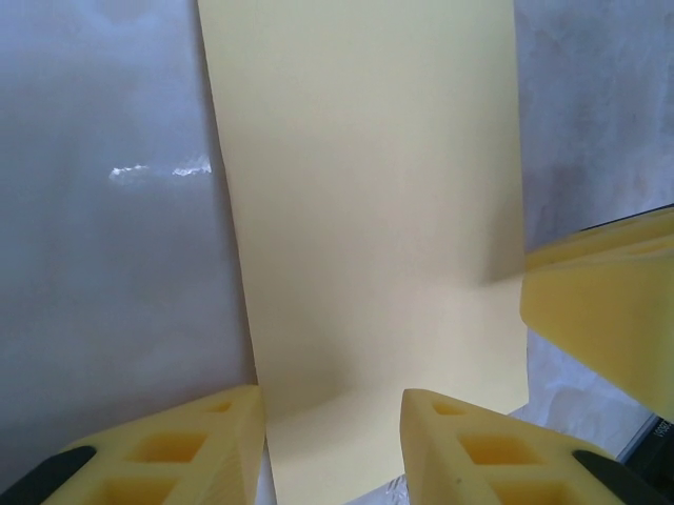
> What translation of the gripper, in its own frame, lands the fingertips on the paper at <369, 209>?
Right 0.9 cm, then up 3.4 cm, then forward 3.6 cm.
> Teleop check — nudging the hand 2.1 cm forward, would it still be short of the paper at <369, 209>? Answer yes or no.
Yes.
